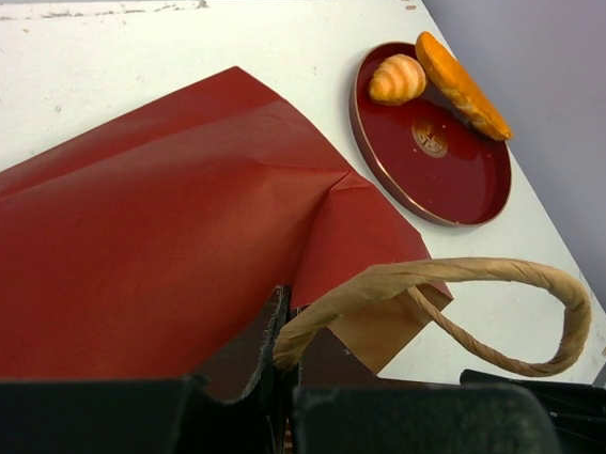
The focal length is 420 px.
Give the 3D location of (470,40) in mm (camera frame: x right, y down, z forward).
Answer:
(312, -348, 752)

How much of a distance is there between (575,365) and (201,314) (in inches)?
25.31

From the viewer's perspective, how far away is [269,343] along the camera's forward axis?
10.4 cm

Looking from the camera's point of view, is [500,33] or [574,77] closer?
[574,77]

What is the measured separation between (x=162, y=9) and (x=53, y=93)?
0.548 ft

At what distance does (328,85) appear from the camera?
0.552 metres

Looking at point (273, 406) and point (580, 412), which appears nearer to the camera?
point (273, 406)

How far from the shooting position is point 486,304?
551 millimetres

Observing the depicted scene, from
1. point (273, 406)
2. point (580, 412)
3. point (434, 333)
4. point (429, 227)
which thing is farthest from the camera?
point (429, 227)

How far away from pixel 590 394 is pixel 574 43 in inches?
24.55

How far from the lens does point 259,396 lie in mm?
78

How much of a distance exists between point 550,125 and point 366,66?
364mm

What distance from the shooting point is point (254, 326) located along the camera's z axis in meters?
0.117

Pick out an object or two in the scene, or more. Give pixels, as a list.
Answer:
- handle (453, 272)

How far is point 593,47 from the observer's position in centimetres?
61.3

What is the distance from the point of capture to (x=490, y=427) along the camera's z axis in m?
0.032

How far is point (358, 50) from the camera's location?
607 mm

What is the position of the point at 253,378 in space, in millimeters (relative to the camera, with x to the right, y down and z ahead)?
(-9, 29, 81)
